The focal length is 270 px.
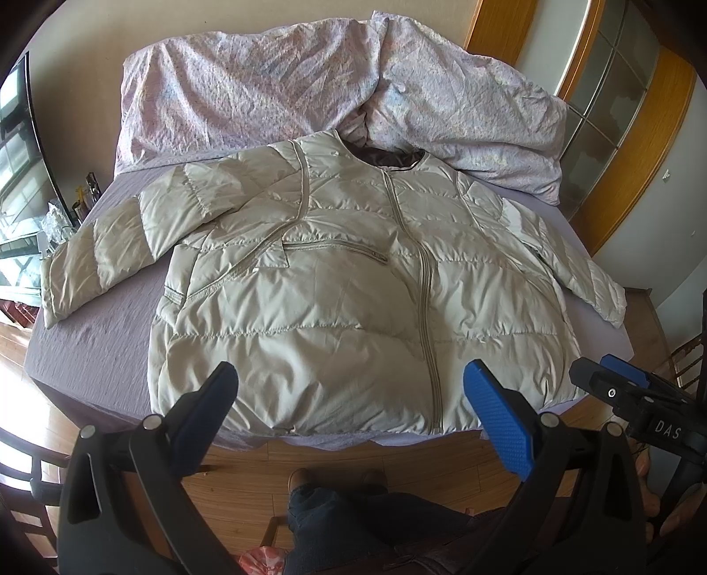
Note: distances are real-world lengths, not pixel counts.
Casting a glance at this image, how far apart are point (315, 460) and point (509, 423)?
3.350 feet

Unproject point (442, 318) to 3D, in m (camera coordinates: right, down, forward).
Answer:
(0.102, 0.036, 0.294)

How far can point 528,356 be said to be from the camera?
10.26 inches

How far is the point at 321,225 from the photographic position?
12.10 inches

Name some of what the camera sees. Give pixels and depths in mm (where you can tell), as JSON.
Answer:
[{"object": "purple sheet", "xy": [89, 350]}, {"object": "pale beige puffer jacket", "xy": [336, 292], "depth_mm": 249}, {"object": "wooden-framed glass door", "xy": [619, 115]}, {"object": "crumpled pink-and-lilac duvet", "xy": [309, 84], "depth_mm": 440}]

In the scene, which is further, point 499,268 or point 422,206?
point 422,206

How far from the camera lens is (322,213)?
13.99 inches

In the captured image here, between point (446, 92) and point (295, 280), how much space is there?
0.560 metres

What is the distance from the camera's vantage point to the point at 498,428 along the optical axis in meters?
0.074

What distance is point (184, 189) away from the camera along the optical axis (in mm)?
337

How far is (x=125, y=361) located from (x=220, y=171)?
0.988ft

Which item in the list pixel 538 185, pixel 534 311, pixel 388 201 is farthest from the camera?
pixel 538 185

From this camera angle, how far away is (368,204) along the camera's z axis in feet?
1.308

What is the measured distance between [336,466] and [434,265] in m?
0.900

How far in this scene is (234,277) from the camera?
0.255 meters

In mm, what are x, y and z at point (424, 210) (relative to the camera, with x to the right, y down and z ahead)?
(120, -126, 429)

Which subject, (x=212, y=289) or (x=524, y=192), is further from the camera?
(x=524, y=192)

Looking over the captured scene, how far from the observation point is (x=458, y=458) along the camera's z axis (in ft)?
2.994
